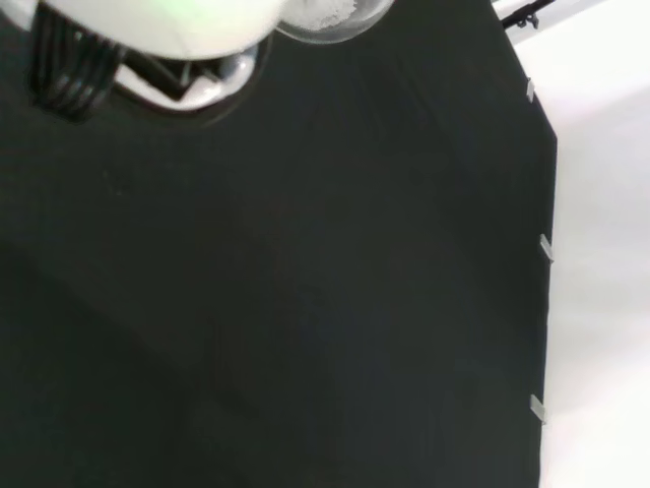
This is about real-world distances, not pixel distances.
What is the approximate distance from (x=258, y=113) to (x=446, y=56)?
0.383 meters

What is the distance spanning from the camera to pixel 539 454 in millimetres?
740

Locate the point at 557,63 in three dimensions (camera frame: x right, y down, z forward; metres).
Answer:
(0.436, -0.346, 1.192)

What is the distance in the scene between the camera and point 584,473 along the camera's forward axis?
70.4 cm

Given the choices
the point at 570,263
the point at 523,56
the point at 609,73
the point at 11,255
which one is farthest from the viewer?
the point at 523,56

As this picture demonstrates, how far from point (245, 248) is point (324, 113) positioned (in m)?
0.163

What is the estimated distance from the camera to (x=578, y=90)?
43.79 inches

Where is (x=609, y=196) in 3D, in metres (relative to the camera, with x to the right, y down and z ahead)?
(0.417, -0.072, 0.927)

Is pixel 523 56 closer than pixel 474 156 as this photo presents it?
No

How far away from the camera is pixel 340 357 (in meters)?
0.471

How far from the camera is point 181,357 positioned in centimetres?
35.2

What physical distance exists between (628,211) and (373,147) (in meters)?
0.503

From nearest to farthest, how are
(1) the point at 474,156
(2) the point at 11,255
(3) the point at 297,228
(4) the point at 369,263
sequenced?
(2) the point at 11,255 → (3) the point at 297,228 → (4) the point at 369,263 → (1) the point at 474,156

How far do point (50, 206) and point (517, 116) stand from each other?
76.5 cm

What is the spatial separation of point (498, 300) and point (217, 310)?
17.51 inches

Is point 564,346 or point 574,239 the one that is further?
point 574,239

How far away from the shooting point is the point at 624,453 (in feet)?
2.269

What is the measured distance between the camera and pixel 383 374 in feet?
1.679

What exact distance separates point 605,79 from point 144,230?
985 millimetres

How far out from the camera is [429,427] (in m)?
0.553

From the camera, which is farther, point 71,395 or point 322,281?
point 322,281

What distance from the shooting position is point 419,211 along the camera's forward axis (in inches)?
24.42

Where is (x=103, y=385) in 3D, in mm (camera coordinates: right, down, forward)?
(-112, 70, 311)
